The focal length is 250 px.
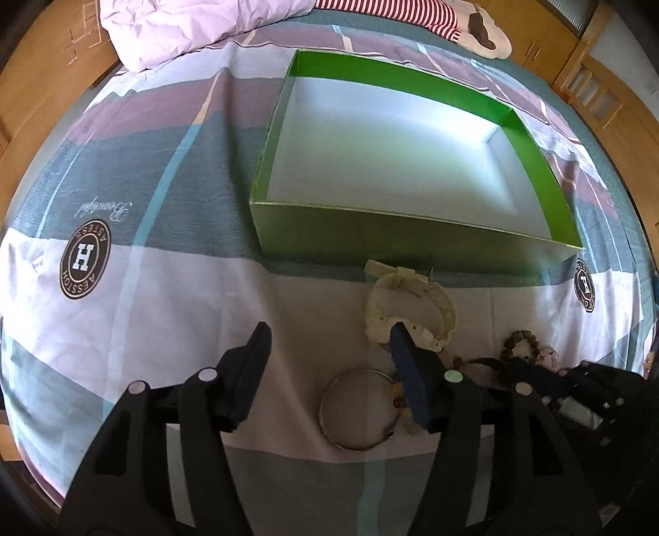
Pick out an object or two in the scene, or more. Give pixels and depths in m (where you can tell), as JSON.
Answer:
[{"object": "open green box", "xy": [412, 230], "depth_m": 0.135}, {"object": "bed", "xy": [136, 297], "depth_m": 0.154}, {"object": "lilac quilt", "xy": [197, 29]}, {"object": "striped stuffed toy", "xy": [433, 16]}, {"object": "thin metal bangle", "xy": [354, 412]}, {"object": "cream plastic watch band", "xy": [412, 305]}]

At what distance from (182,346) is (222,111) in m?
0.24

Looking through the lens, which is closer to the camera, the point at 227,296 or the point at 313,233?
the point at 313,233

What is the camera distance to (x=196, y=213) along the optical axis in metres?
0.19

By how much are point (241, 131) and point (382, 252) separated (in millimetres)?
193

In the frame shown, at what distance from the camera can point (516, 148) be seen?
8.96 inches

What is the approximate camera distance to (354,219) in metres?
0.13

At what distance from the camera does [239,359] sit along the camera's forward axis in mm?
83

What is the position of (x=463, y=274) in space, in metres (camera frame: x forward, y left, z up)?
(0.197, -0.115, -0.010)

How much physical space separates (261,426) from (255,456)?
2.3cm

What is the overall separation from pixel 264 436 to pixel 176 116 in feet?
1.12

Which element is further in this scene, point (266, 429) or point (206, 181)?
point (206, 181)

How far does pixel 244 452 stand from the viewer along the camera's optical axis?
0.413 ft

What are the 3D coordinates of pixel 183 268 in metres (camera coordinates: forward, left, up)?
(0.168, 0.110, -0.004)

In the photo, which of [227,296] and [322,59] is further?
[322,59]

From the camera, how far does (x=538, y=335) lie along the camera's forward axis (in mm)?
184

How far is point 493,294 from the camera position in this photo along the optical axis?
0.19m

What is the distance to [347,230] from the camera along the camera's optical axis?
138 mm
